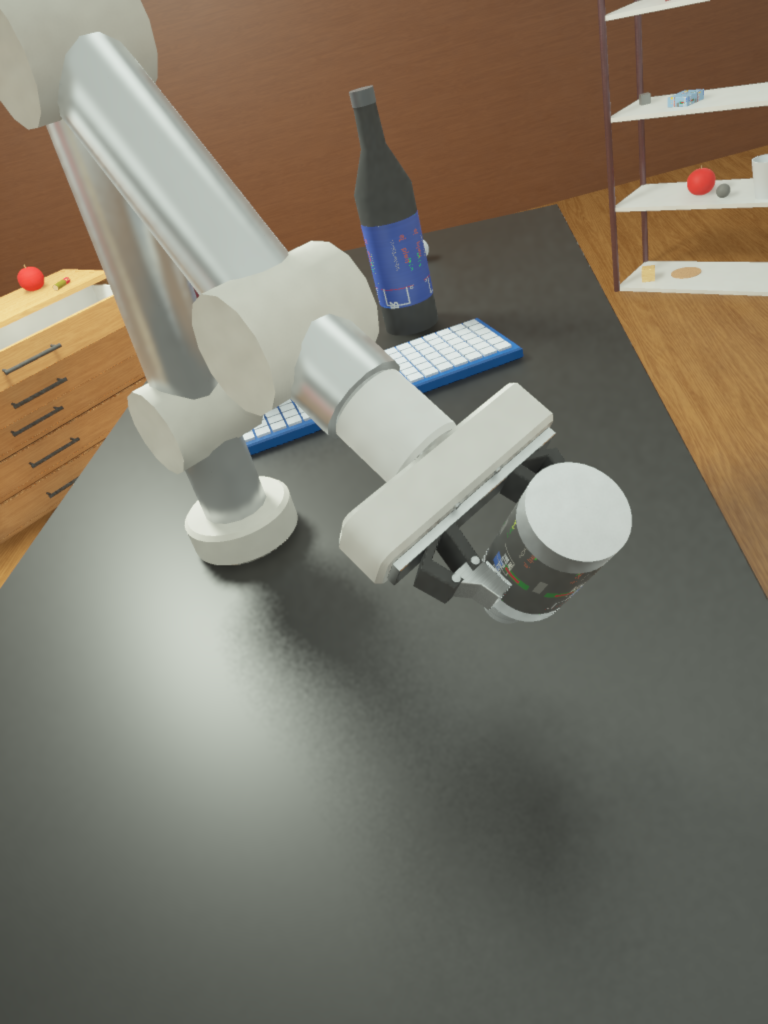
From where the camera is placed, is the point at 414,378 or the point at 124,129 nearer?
the point at 124,129

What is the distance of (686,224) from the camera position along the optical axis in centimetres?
302.1

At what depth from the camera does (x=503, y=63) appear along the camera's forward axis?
3347mm

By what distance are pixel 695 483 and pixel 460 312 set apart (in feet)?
1.73

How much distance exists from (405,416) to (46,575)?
0.50 meters

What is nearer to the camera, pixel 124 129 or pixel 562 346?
pixel 124 129

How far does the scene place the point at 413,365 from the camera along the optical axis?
925mm

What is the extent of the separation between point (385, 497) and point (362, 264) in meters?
1.06

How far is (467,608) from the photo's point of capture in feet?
1.89

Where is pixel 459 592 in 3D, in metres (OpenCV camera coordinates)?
(0.041, 0.043, 0.408)

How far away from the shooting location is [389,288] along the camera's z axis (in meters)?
1.01

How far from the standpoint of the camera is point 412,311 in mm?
1026

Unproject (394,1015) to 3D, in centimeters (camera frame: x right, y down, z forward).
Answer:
(0.5, 24.0, 36.0)

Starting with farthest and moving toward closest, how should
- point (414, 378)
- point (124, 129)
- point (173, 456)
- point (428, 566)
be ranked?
point (414, 378) → point (173, 456) → point (124, 129) → point (428, 566)

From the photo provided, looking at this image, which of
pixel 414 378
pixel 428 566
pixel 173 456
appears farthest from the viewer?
pixel 414 378

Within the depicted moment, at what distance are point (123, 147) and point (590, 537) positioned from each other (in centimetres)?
35.3

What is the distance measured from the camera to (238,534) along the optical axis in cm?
67.1

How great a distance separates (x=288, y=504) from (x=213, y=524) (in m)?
0.07

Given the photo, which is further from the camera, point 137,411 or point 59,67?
point 137,411

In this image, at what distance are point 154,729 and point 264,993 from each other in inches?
8.45

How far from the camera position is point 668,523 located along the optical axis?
0.60 m

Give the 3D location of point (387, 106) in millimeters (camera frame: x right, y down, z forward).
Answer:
(16, -1821, 3391)

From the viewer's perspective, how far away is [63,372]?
6.792 ft
